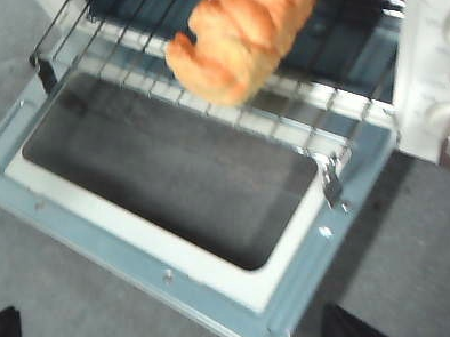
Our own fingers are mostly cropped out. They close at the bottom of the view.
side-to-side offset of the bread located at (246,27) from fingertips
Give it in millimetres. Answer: The side offset from the fingertips to the bread located at (246,27) works out to 44 millimetres to the right.
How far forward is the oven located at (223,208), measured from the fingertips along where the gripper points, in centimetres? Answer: Depth-wise, along the approach, the oven located at (223,208) lies in front of the fingers by 25.3 centimetres.
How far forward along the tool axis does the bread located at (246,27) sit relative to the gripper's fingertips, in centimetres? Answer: In the gripper's forward direction, the gap from the tips to the bread located at (246,27) measures 21.4 centimetres.
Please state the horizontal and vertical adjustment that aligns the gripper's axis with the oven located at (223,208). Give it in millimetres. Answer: Aligning the claw with the oven located at (223,208) in the gripper's own frame takes 40 millimetres to the right and 75 millimetres down.
